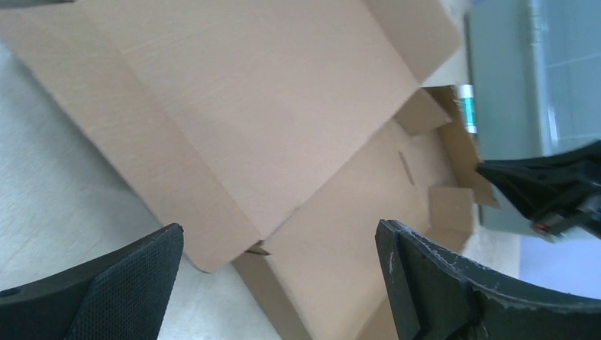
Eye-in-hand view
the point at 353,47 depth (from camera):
31 cm
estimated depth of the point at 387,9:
34 cm
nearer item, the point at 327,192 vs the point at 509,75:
The point at 327,192
